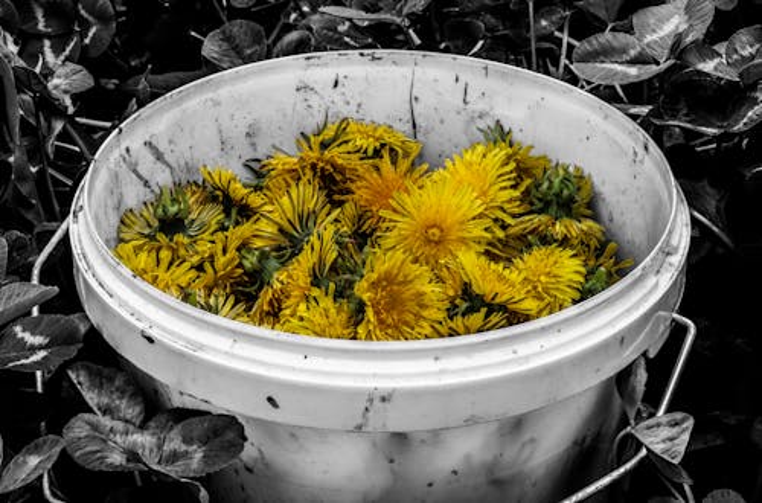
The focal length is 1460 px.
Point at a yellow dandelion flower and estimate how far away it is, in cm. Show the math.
Location: (435, 221)
Opposite edges: (384, 226), (486, 218)
Size in the image = √((486 - 384)² + (226 - 218)²) = 102 px
Physical size ≈ 3.9 cm
Depth = focal length · physical size / size in the image = 1460 · 3.9 / 102 = 55.8 cm
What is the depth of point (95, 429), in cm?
50.0
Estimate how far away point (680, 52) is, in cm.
60.3
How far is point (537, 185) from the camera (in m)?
0.60
